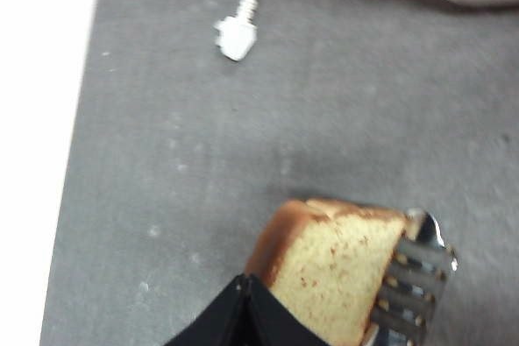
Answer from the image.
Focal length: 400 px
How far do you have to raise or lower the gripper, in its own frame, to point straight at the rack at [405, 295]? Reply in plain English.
The TCP, moving up or down in the gripper frame to center on the rack at [405, 295], needs to go 9.5 centimeters down.

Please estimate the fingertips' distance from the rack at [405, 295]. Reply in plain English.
The separation between the fingertips and the rack at [405, 295] measures 20.8 centimeters.

